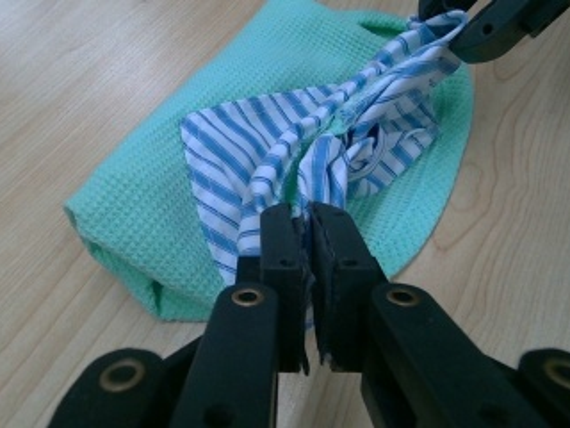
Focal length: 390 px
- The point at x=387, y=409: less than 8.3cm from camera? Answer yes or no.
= Yes.
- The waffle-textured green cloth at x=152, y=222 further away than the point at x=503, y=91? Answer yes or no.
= No.
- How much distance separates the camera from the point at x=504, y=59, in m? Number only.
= 0.198
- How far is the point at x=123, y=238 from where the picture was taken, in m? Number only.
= 0.114
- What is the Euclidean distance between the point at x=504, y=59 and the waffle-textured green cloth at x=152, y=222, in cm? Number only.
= 18.8
